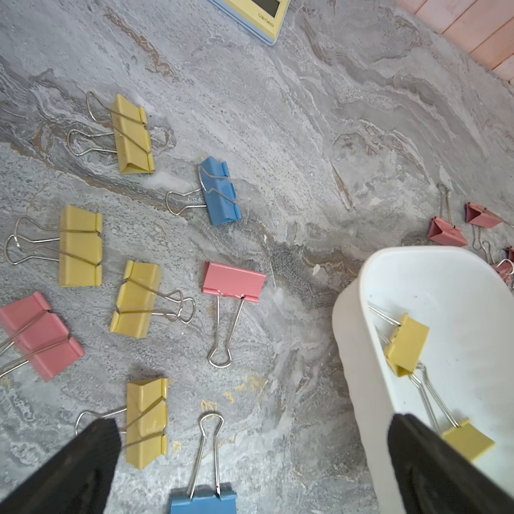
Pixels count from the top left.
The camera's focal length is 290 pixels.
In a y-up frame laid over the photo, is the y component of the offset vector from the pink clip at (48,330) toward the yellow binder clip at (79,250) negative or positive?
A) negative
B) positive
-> B
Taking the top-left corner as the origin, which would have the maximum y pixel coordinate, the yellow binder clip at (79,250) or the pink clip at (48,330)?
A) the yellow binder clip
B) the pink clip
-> B
